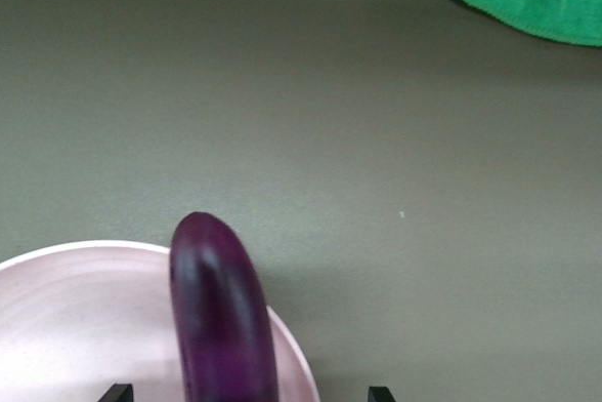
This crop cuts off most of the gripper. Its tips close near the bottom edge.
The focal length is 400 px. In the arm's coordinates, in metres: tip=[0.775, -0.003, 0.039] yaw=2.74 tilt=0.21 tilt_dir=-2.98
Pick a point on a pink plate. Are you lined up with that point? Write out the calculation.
Pink plate: at (49, 331)
Where the gripper would land: (252, 393)
Error right in the image ≈ -0.090 m
Error up in the image ≈ 0.024 m
Image right, in the arm's axes = (cos(yaw), sin(yaw)) = (cos(2.74), sin(2.74)) = (-0.920, 0.391)
Image up, in the arm's axes = (-sin(yaw), cos(yaw)) = (-0.391, -0.920)
Move = error right × image right + error up × image up = -0.090 × (-0.920, 0.391) + 0.024 × (-0.391, -0.920) = (0.073, -0.057) m
Goal = tip + move = (0.775, -0.003) + (0.073, -0.057) = (0.848, -0.060) m
Distance to move = √(0.073² + (-0.057)²) = 0.093 m
Lined up (within 0.02 m)? 0.093 ≥ 0.02, so no
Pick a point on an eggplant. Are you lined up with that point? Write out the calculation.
Eggplant: at (222, 362)
Where the gripper would land: (252, 393)
Error right in the image ≈ -0.011 m
Error up in the image ≈ 0.017 m
Image right, in the arm's axes = (cos(yaw), sin(yaw)) = (cos(2.74), sin(2.74)) = (-0.920, 0.391)
Image up, in the arm's axes = (-sin(yaw), cos(yaw)) = (-0.391, -0.920)
Move = error right × image right + error up × image up = -0.011 × (-0.920, 0.391) + 0.017 × (-0.391, -0.920) = (0.003, -0.020) m
Goal = tip + move = (0.775, -0.003) + (0.003, -0.020) = (0.778, -0.023) m
Distance to move = √(0.003² + (-0.020)²) = 0.02022 m
Lined up (within 0.02 m)? 0.02022 ≥ 0.02, so no
